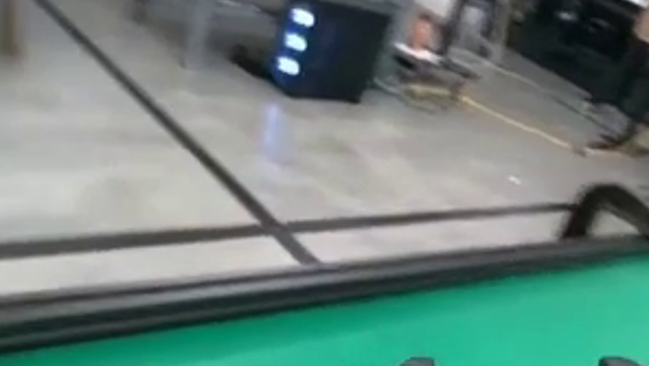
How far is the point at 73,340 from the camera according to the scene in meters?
0.336

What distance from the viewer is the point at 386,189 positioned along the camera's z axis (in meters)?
2.466

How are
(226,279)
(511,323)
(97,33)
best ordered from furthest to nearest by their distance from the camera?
1. (97,33)
2. (511,323)
3. (226,279)

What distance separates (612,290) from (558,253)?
58 mm

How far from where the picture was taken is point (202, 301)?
37.3cm

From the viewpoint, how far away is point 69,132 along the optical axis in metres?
2.181

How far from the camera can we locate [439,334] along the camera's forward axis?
0.425m

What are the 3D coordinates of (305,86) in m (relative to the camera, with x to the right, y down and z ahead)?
(-0.062, -0.413, 3.243)

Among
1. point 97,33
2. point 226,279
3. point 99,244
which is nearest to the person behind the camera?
point 226,279

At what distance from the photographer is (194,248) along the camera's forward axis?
5.891 feet

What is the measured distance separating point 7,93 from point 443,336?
2.144 metres

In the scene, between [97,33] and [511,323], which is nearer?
[511,323]

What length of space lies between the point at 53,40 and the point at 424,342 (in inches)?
105.08

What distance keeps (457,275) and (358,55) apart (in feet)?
9.478

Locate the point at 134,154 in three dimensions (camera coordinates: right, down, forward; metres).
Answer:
(-0.523, -0.072, 2.168)

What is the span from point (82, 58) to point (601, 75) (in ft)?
9.748

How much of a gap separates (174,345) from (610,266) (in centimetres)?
42.1

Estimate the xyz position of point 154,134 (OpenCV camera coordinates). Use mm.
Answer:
(-503, -138, 2332)

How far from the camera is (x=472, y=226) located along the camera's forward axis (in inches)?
94.38

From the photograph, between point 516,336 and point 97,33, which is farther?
point 97,33

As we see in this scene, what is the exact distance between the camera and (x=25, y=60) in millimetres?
2563

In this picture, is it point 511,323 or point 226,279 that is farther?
point 511,323

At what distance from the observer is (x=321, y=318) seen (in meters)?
0.405
